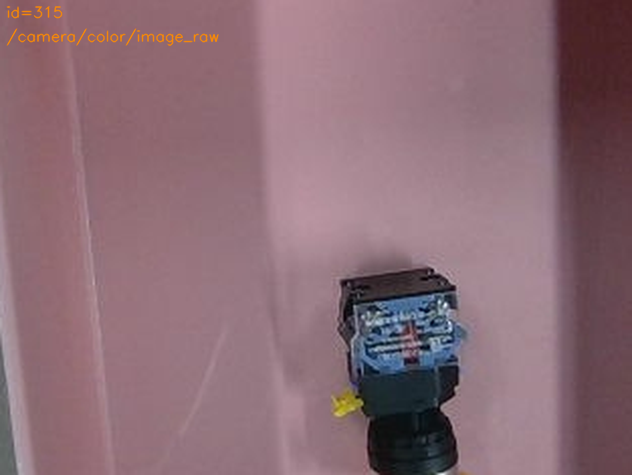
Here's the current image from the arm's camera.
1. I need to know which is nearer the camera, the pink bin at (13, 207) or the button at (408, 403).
the pink bin
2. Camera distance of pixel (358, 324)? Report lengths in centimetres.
approximately 29.1 cm
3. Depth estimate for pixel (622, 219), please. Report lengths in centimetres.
approximately 32.2 cm
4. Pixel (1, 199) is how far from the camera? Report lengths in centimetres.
approximately 19.6 cm
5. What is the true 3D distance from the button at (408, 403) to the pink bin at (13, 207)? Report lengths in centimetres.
approximately 14.4 cm
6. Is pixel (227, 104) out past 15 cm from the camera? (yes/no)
yes
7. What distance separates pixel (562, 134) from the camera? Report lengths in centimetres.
approximately 31.2 cm
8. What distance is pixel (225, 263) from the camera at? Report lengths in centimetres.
approximately 30.4 cm
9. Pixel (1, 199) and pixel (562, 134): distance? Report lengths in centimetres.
approximately 19.0 cm
